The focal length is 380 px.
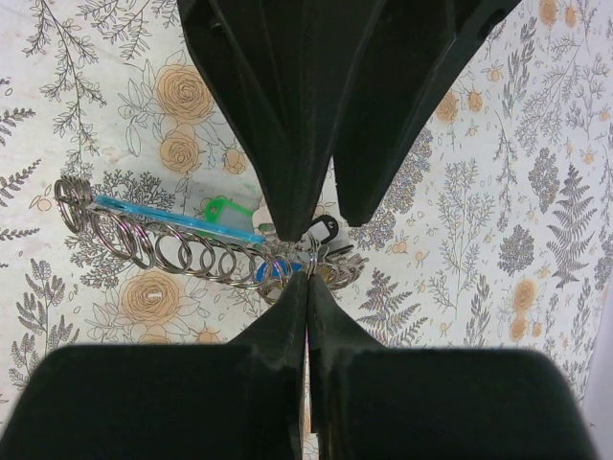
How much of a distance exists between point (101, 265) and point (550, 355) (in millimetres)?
529

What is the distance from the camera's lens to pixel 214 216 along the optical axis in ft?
0.905

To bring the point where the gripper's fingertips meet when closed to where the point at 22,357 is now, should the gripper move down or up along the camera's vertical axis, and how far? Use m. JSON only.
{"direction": "down", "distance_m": 0.061}

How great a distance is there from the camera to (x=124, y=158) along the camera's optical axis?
0.247 metres

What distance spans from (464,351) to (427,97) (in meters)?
0.096

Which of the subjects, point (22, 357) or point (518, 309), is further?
point (518, 309)

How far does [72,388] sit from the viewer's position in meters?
0.032

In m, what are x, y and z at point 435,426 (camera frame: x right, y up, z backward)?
(0.010, -0.015, -0.030)

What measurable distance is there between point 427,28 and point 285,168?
5.5 cm

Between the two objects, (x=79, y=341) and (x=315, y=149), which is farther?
(x=79, y=341)

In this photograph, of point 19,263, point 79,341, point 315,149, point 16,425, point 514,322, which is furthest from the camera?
point 514,322

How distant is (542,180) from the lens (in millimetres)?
429

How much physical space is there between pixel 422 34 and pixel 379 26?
0.053 ft

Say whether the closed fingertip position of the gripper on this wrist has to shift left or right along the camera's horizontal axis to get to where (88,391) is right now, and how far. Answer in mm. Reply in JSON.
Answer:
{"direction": "left", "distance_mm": 18}

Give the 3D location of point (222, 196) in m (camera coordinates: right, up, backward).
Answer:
(-0.065, 0.028, -0.278)

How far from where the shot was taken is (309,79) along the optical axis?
8.7 centimetres

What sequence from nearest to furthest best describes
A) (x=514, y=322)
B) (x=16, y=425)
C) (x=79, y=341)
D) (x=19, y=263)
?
(x=16, y=425) → (x=19, y=263) → (x=79, y=341) → (x=514, y=322)

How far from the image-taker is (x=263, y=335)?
0.275 ft

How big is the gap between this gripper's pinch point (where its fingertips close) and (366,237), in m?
0.195

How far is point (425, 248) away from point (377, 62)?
0.904ft

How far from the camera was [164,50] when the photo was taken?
24.8cm

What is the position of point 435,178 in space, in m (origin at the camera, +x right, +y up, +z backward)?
(0.121, 0.054, -0.362)

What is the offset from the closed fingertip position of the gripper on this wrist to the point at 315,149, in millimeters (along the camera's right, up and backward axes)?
(2, 42, 46)

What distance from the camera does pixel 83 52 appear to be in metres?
0.230

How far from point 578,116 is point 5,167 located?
1.832 feet

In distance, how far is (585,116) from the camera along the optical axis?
1.468ft

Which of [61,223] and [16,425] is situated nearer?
[16,425]
